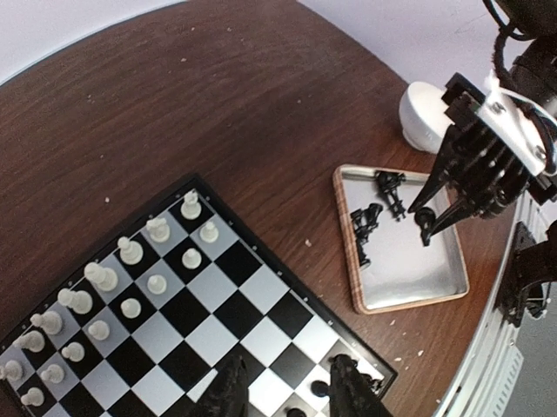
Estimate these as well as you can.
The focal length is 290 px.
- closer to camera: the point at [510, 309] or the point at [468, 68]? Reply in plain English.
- In the depth comparison of the point at [510, 309] and the point at [468, 68], the closer one is the point at [510, 309].
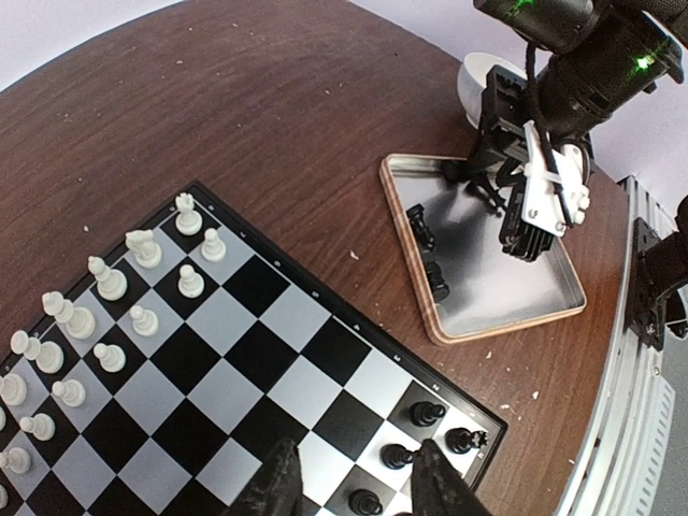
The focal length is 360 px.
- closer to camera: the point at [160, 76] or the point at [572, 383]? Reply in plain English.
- In the depth comparison of the point at [160, 76] and the point at [572, 383], the closer one is the point at [572, 383].
